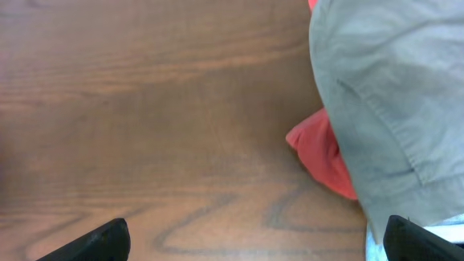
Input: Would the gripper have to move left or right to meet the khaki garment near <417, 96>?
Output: right
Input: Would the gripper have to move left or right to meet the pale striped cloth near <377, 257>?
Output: right
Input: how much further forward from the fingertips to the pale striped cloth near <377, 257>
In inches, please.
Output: about 4.5 in
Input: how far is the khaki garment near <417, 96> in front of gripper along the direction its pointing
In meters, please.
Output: about 0.197 m
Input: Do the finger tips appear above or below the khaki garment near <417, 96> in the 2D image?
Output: below
